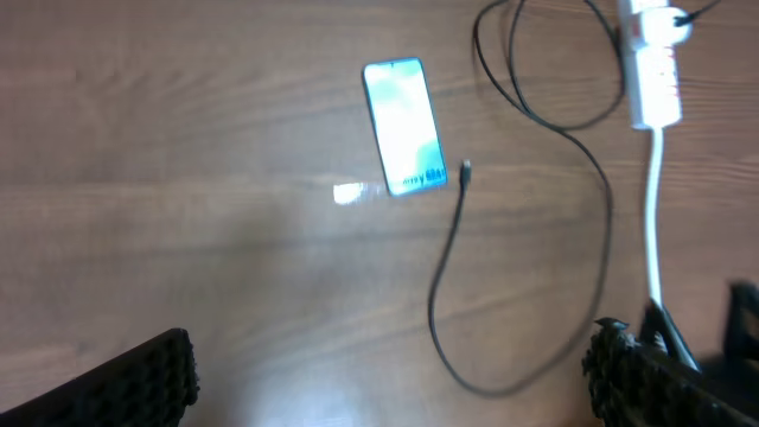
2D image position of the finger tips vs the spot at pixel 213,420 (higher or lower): Higher.
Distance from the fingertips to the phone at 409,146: 15.4 inches.
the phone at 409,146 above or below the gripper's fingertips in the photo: Above.
